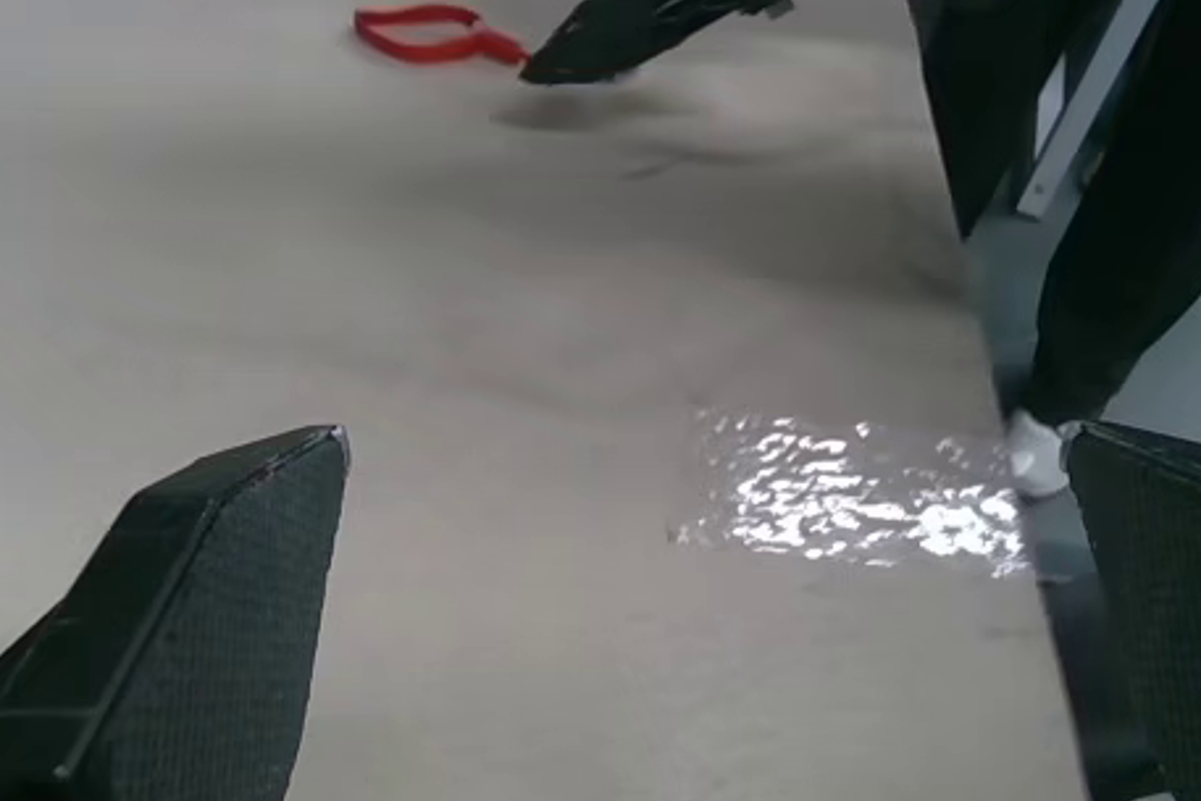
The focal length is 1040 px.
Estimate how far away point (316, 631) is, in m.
0.094
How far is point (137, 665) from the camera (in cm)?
6.2
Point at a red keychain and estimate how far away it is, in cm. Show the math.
Pixel: (484, 43)
Endpoints: (356, 34), (500, 34)
Apparent size = 500 - 356 = 144 px
Physical size ≈ 5.3 cm
Distance = focal length × physical size / apparent size = 1040 × 5.3 / 144 = 38.3 cm
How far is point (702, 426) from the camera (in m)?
0.282
